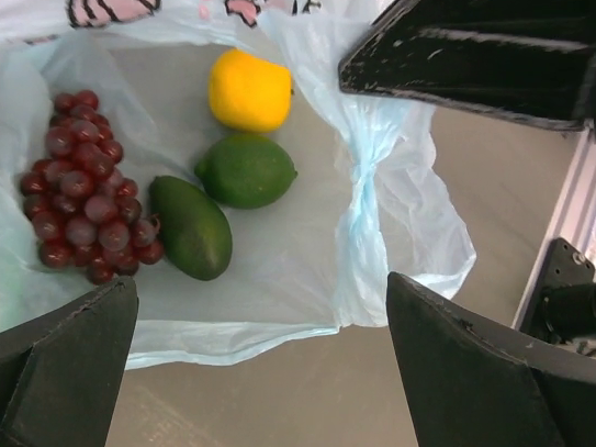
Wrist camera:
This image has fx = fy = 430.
If the robot visits the dark round fruit near (55, 254) first and then the green fruit near (245, 171), which way does it travel between them, left or right?
right
If this picture were rotated 180 degrees, would the dark round fruit near (55, 254) end up to the right or left of the green fruit near (245, 171)?
right
